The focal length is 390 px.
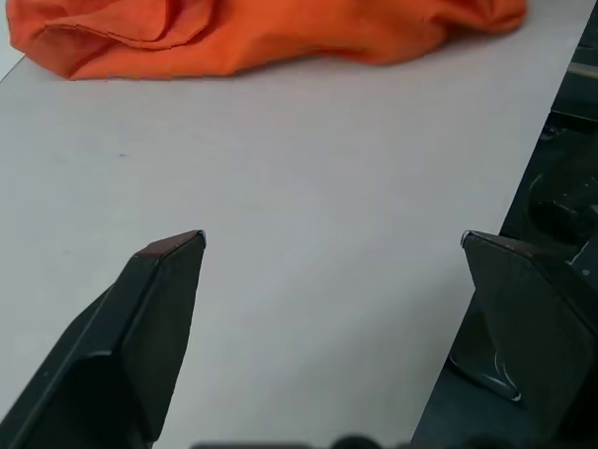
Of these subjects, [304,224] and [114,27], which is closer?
[304,224]

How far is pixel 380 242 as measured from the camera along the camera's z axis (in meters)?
0.181

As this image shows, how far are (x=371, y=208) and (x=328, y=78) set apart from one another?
0.089m

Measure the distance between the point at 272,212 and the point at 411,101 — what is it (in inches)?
3.78

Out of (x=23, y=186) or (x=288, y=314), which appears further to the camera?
(x=23, y=186)

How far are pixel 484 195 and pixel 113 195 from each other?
20.4 cm

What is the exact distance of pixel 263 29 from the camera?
22.1cm

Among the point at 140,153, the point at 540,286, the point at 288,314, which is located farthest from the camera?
the point at 140,153

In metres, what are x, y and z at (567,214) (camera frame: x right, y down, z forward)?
(0.397, -0.015, 0.569)

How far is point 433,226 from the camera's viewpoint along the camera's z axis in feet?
0.587

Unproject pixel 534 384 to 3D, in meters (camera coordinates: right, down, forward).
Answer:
(0.045, 0.030, 0.073)

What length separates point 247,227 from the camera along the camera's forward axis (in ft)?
0.659

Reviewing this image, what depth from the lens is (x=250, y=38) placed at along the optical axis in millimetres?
225

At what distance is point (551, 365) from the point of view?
0.068 m

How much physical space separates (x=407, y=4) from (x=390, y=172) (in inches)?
3.56

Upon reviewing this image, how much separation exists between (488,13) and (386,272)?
14.8 centimetres

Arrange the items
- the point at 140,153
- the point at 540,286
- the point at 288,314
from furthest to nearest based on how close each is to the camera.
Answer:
the point at 140,153 → the point at 288,314 → the point at 540,286

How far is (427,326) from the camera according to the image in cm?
16.0

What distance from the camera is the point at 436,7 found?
199 mm

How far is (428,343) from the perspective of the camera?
0.516 ft

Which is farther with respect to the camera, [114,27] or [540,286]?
[114,27]

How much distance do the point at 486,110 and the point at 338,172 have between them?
8.2 cm

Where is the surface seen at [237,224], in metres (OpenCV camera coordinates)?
(-0.032, 0.000, 0.203)
